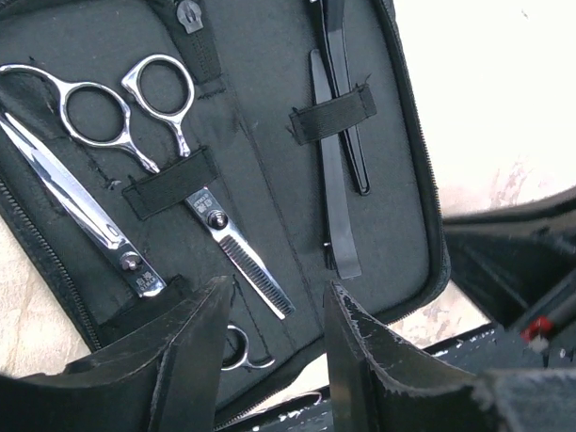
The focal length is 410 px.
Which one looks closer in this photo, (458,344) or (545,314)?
(545,314)

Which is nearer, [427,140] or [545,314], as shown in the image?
[545,314]

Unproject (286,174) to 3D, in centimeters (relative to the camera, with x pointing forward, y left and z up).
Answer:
(20.9, 0.1, 2.1)

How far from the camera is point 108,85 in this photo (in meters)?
0.17

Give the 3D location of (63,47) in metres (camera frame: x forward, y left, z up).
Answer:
(0.159, 0.087, 0.066)

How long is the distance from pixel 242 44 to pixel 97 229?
10.5 centimetres

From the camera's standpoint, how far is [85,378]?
60mm

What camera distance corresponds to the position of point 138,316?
0.18 metres

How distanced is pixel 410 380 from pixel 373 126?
0.16 m

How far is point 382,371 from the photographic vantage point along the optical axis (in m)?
0.07

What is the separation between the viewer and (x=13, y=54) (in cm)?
15.0

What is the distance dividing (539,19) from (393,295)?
26.0 cm

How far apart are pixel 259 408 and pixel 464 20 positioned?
28.5cm

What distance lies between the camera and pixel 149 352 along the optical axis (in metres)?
0.08

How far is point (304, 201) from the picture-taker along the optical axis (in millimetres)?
216

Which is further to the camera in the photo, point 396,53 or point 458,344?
point 458,344

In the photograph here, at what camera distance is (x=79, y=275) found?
0.17 metres

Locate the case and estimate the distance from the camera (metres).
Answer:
[259, 133], 0.200 metres
